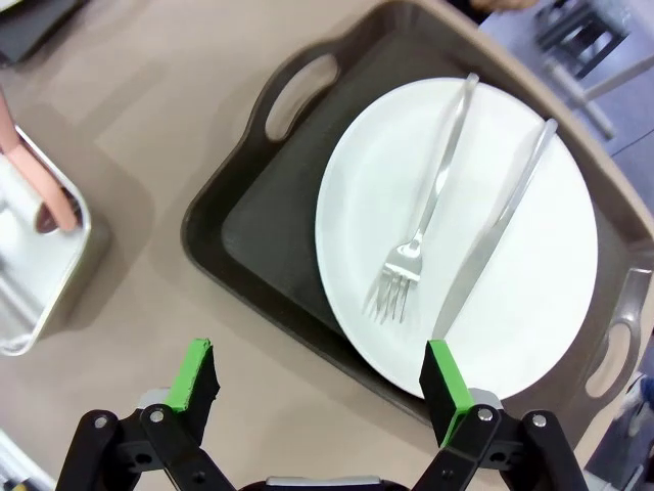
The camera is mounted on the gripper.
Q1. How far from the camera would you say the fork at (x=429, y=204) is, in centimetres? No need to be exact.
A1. 28 centimetres, roughly.

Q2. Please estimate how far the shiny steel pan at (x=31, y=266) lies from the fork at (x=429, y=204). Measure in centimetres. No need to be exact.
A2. Somewhere around 33 centimetres.

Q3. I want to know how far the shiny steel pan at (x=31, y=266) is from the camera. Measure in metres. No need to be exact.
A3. Maybe 0.23 metres.

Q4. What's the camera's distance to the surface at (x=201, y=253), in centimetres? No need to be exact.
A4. Maybe 24 centimetres.

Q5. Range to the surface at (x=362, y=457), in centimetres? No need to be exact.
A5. Depth: 26 centimetres.

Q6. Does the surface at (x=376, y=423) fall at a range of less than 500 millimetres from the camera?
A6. yes

